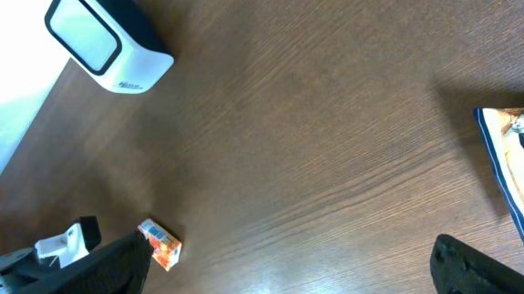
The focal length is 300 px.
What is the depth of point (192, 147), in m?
0.419
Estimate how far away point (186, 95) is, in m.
0.401
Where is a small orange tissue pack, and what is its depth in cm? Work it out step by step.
Pixel: (167, 245)
Edges: (141, 224), (177, 260)
Size in pixels = √((177 − 141)² + (260 − 224)²) = 51 px
True size ≈ 8.5 cm
Distance = focal length × true size ÷ size in pixels = 300 × 8.5 ÷ 51 = 50.0 cm
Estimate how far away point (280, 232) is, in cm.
39.1
